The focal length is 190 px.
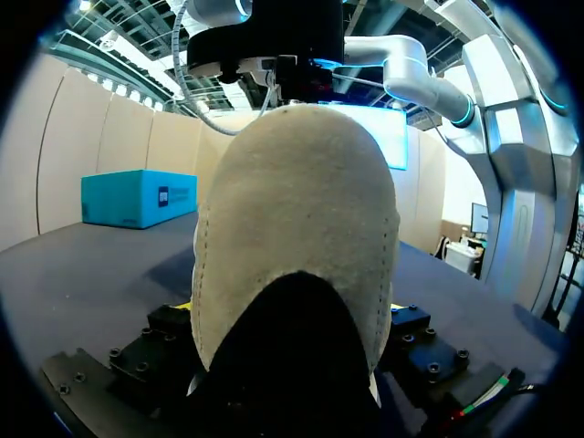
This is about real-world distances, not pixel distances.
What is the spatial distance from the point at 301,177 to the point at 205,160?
2.772m

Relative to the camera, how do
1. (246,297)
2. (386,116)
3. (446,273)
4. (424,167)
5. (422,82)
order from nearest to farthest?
(246,297) → (446,273) → (422,82) → (386,116) → (424,167)

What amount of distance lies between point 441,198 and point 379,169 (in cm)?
322.1

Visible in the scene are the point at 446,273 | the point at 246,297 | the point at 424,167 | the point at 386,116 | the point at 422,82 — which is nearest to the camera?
the point at 246,297

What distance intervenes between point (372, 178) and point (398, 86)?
441 millimetres

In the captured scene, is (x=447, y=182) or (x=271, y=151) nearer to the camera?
(x=271, y=151)

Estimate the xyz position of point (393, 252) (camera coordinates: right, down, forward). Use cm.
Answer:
(4.3, 1.2, 7.1)

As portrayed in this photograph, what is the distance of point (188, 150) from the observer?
90.25 inches

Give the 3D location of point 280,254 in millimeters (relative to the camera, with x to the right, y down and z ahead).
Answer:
(-3, 10, 65)

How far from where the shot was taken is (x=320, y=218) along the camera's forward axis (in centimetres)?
6.7

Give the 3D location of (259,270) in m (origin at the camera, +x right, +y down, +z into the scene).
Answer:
(-0.011, 0.016, 0.065)

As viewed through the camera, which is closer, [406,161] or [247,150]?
[247,150]

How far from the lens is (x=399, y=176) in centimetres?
203.8

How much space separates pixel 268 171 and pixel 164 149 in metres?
2.706

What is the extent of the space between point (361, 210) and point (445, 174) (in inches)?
132.17

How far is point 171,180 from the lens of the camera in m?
0.479

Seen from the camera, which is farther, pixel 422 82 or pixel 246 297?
pixel 422 82

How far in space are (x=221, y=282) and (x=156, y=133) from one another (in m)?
2.710

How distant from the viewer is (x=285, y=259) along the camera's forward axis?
0.065 metres

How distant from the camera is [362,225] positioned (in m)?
0.068

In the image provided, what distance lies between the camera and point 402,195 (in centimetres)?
210.2

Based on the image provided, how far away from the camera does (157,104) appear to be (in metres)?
3.941

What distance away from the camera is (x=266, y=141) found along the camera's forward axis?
0.070 m
